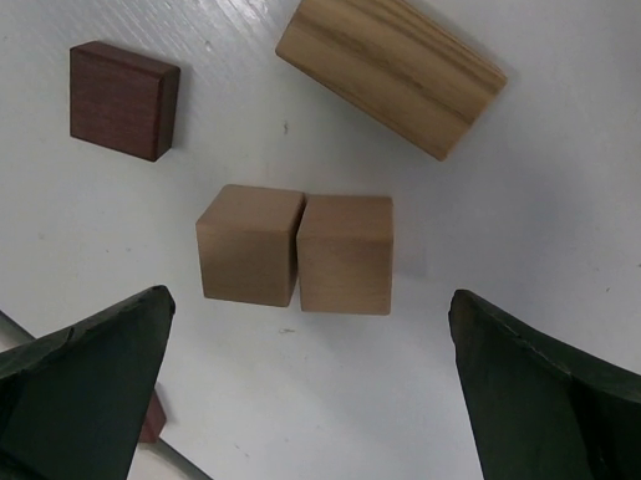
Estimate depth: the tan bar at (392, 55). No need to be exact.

13 cm.

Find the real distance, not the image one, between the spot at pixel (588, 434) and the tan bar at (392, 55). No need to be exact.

10 cm.

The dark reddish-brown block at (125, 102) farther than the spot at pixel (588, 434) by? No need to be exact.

8 cm.

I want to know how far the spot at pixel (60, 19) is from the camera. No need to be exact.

16 cm.

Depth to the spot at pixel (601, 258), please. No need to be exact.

17 cm.

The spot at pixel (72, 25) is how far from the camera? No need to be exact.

16 cm.

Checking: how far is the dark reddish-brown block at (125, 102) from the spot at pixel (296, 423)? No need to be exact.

17 cm.

